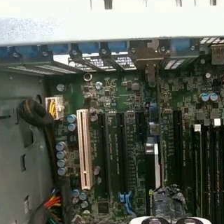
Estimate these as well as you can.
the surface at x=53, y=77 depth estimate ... 31.3cm.
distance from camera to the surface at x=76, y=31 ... 15.5cm.
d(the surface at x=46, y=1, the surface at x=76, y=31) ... 19.9cm.
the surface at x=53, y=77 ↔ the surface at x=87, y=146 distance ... 8.3cm.
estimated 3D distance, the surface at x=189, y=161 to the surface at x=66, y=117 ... 14.3cm.
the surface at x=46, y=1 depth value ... 32.7cm.
